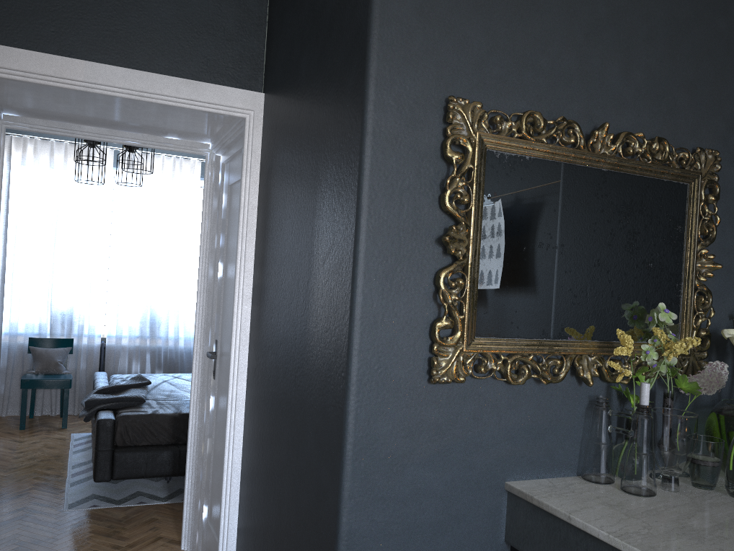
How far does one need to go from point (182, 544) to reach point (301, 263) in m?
2.24

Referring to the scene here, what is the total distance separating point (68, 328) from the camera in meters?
6.49

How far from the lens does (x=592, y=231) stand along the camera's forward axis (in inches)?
75.5

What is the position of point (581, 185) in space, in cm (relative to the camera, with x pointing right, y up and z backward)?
(64, 27, -190)

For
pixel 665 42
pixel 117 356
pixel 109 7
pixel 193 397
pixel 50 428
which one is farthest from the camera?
pixel 117 356

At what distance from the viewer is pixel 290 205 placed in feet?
7.23

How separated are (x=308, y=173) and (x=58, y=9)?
1.21 metres

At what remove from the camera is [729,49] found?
217 cm

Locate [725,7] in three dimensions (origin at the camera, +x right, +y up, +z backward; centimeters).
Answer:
(121, 90, -216)

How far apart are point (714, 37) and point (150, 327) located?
19.6 ft

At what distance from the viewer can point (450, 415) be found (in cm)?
175

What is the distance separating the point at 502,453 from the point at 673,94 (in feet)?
4.17

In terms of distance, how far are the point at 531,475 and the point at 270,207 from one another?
1336 millimetres

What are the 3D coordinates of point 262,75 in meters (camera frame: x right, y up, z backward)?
(-0.44, 0.84, -2.69)

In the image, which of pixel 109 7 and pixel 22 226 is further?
pixel 22 226

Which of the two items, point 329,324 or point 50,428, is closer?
point 329,324

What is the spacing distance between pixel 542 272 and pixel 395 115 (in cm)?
62

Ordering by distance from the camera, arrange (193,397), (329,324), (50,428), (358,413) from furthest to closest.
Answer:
(50,428) → (193,397) → (329,324) → (358,413)

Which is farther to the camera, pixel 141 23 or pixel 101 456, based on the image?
pixel 101 456

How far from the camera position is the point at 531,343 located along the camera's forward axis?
1820 mm

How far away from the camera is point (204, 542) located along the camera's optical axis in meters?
3.36

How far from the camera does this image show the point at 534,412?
186cm

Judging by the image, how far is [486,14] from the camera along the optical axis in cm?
178
